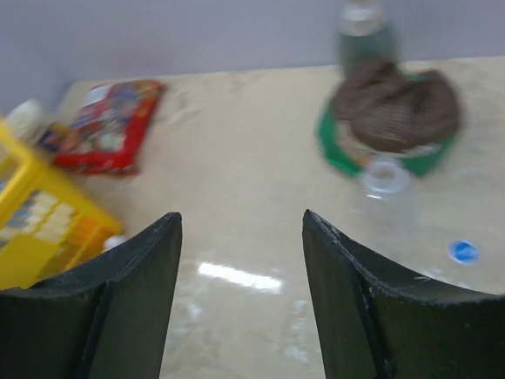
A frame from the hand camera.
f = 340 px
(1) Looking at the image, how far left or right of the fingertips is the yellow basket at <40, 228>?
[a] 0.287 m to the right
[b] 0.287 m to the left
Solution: [b]
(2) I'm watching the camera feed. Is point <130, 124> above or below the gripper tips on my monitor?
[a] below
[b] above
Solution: [b]
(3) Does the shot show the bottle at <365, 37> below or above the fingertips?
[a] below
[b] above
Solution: [b]
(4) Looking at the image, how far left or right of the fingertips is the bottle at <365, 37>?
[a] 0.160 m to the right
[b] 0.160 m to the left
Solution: [a]
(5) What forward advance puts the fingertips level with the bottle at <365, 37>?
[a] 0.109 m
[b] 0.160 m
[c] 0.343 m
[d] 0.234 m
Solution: [c]
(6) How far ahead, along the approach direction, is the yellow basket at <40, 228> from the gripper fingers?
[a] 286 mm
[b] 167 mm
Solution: [b]
